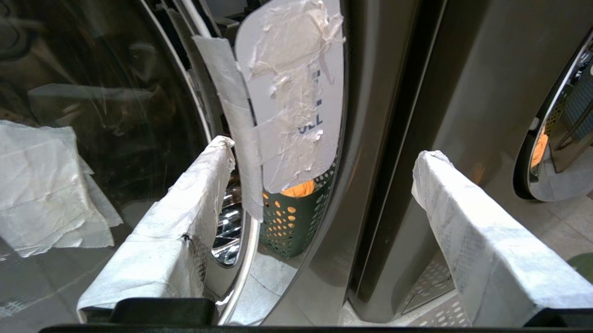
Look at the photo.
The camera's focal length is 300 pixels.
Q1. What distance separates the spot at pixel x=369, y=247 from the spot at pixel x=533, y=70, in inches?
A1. 8.9 inches

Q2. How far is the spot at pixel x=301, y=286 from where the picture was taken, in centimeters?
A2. 29.0 centimeters

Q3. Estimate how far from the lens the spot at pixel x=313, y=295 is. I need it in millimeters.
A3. 326 millimeters

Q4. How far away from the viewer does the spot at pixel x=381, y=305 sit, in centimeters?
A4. 46.8 centimeters

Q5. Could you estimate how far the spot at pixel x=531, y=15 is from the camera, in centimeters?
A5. 17.0 centimeters

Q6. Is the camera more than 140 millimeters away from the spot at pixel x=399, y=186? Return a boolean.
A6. True

